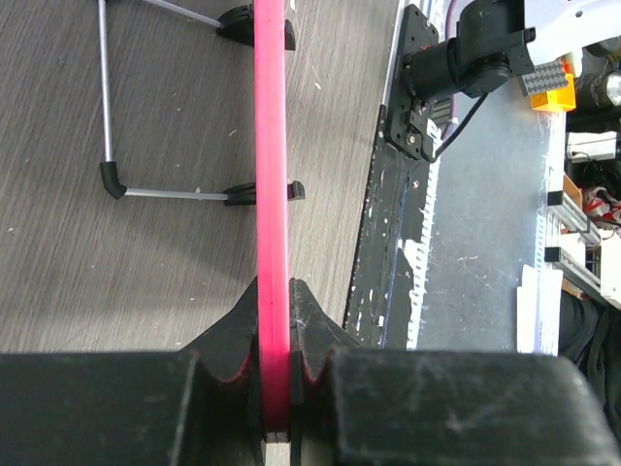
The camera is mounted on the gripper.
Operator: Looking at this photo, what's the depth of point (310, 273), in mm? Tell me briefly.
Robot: 409 millimetres from the camera.
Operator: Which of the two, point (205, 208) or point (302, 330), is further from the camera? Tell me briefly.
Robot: Point (205, 208) is deeper.
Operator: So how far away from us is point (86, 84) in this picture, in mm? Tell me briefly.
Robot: Depth: 279 millimetres.
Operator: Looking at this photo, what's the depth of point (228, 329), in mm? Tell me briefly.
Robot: Point (228, 329) sits about 93 millimetres away.
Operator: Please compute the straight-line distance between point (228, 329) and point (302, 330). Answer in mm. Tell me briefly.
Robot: About 17 millimetres, straight-line.
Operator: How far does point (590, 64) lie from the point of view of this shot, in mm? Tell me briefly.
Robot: Approximately 3119 millimetres.
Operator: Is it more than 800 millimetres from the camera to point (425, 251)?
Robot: no
